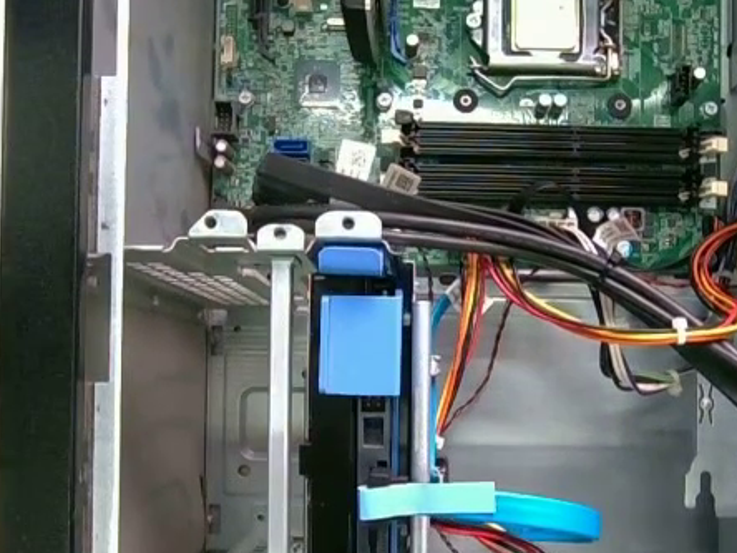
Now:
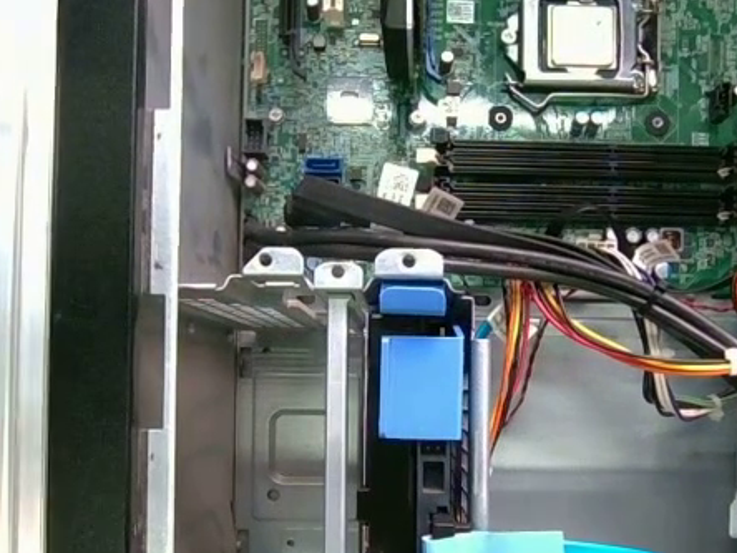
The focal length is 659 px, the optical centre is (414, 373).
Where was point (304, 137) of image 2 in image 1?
[273, 119]
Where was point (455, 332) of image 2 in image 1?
[395, 293]
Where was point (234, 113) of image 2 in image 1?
[205, 96]
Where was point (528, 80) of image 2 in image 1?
[493, 63]
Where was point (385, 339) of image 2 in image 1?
[325, 298]
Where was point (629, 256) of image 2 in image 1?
[590, 234]
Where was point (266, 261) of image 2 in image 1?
[211, 223]
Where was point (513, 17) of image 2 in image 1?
[478, 2]
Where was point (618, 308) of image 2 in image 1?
[580, 286]
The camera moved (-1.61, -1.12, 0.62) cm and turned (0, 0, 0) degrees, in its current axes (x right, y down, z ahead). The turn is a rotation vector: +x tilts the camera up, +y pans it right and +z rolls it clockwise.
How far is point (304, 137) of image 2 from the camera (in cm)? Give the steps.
Same point in image 1: (273, 119)
Lens distortion: small
Corrected for the turn = (273, 119) rotated by (0, 0, 0) degrees = (273, 119)
Parallax in x = 273 - 304 = -31 px
Pixels from centre = 273 - 414 = -141 px
Depth = (focal length * move right - pixels from centre * move ahead) / parallax = (659 * (-1.61) - (-141) * 0.62) / (-31) = (-1060.99 - (-87.42)) / (-31) = -973.57 / (-31) = 31.4 cm
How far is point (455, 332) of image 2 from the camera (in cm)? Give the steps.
Same point in image 1: (395, 293)
Lens distortion: small
Corrected for the turn = (395, 293) rotated by (0, 0, 0) degrees = (395, 293)
Parallax in x = 395 - 455 = -60 px
Pixels from centre = 395 - 414 = -19 px
Depth = (focal length * move right - pixels from centre * move ahead) / parallax = (659 * (-1.61) - (-19) * 0.62) / (-60) = (-1060.99 - (-11.78)) / (-60) = -1049.21 / (-60) = 17.5 cm
